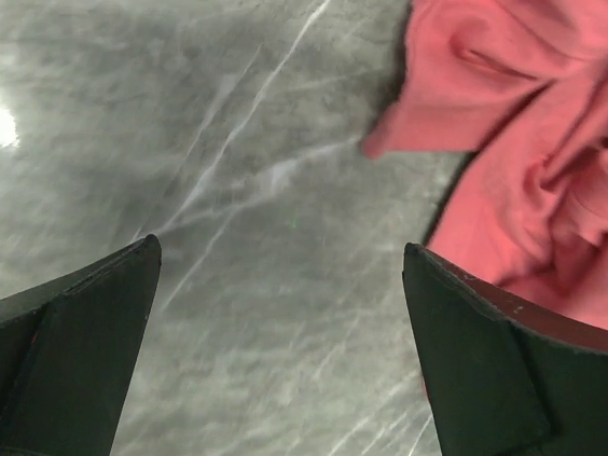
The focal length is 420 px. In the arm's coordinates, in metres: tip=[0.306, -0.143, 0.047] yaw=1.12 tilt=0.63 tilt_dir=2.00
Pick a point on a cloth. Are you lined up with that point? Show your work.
Cloth: pixel (525, 67)
Spot straight below the gripper: (247, 208)
Gap right in the image: about 0.112 m
Gap up in the image: about 0.058 m
Image right, in the arm's axes = (cos(yaw), sin(yaw)) = (cos(1.12), sin(1.12)) = (0.436, 0.900)
Image up, in the arm's axes = (-sin(yaw), cos(yaw)) = (-0.900, 0.436)
Move = gap right * image right + gap up * image up = 0.112 * (0.436, 0.900) + 0.058 * (-0.900, 0.436) = (-0.003, 0.126) m
New position = tip + move = (0.306, -0.143) + (-0.003, 0.126) = (0.303, -0.017) m
Length of the move = sqrt((-0.003)^2 + 0.126^2) = 0.126 m
Lined up (within 0.02 m)? 0.126 >= 0.02, so no
